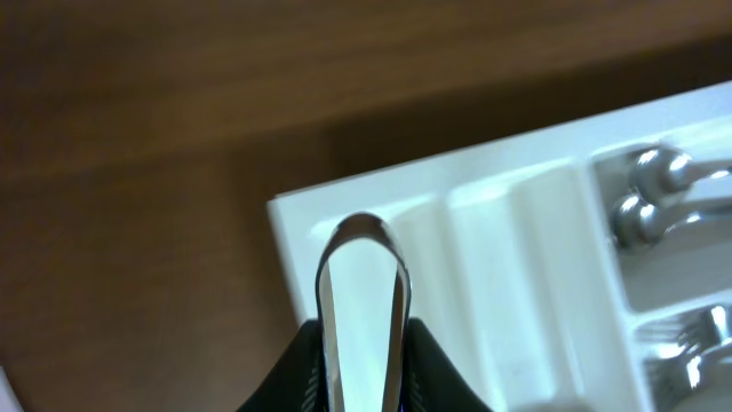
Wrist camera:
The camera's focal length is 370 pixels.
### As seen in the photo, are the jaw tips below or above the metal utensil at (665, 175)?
below

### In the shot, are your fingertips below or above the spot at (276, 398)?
above

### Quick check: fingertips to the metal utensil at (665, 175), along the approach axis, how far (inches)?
6.1

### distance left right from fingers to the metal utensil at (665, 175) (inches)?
7.6 to the right

